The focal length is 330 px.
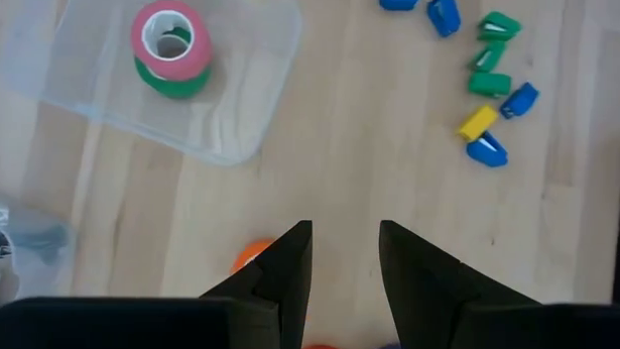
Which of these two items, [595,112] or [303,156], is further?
[595,112]

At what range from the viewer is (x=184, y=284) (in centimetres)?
31.2

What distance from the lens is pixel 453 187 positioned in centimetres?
33.9

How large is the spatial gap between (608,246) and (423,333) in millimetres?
412

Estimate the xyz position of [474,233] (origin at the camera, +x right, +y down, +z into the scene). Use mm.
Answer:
(173, 62, 338)

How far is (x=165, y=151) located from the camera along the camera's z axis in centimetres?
31.9

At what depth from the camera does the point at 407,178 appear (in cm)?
33.6

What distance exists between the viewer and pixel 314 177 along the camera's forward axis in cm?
32.8

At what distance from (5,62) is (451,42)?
1.454 feet

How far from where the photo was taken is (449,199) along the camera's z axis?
0.338 m

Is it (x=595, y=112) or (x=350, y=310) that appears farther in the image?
(x=595, y=112)

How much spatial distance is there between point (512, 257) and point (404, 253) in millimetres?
330

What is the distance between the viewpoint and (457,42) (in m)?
0.348

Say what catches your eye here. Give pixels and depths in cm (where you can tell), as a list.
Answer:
- green roll (174, 86): 29.7 cm
- orange tape (252, 257)

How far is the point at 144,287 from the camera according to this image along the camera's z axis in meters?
0.309

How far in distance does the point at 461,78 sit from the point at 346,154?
0.151 m

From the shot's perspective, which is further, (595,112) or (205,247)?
(595,112)

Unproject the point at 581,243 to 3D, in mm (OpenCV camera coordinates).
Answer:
(296, 75, 347)
